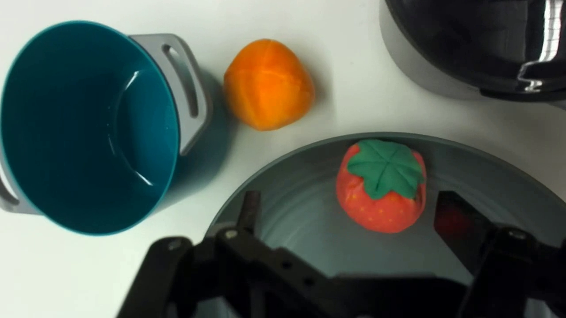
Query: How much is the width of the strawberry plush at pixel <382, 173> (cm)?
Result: 4.6
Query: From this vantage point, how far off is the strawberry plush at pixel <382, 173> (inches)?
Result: 6.6
